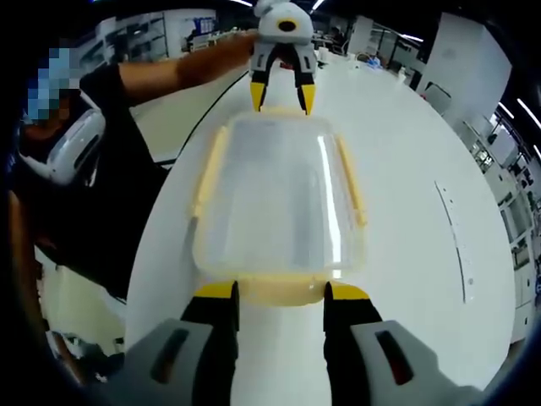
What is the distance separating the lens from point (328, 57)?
779mm

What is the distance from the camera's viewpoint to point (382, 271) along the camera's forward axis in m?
0.20

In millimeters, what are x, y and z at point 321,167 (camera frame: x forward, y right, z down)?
(268, 66, -58)

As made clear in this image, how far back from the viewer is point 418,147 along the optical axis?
0.38 metres

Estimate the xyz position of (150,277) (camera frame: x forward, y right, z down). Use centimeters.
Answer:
(17.8, -17.0, 9.5)

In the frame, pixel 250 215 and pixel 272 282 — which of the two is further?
pixel 250 215

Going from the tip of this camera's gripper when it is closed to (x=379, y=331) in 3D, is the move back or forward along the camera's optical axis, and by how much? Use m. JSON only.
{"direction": "back", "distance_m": 0.077}

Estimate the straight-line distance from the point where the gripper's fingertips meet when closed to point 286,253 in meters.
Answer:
0.07

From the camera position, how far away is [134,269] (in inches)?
7.01

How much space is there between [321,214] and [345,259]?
0.07 meters

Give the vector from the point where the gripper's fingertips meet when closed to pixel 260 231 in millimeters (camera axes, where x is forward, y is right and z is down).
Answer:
(84, -33, -24)

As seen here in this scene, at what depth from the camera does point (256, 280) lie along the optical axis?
4.54 inches

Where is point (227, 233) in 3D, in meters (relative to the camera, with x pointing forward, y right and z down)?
(0.208, -0.062, 0.033)

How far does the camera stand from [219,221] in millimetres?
215

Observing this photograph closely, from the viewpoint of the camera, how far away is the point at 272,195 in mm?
239

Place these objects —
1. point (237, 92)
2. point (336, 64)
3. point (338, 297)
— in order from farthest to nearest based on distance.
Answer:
1. point (336, 64)
2. point (237, 92)
3. point (338, 297)

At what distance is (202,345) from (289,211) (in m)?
0.19

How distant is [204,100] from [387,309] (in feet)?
9.43

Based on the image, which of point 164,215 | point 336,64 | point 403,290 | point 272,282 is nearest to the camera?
point 272,282

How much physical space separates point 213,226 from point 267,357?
17.2cm

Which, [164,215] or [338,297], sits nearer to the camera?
[338,297]

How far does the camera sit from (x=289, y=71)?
0.61 m

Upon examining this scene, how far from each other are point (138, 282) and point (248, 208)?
193 mm

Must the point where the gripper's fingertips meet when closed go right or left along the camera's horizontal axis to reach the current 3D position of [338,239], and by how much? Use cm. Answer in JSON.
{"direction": "right", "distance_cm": 6.4}

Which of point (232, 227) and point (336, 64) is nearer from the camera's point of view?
point (232, 227)

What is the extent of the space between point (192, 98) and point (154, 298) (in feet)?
9.71

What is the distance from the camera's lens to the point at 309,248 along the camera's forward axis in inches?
8.12
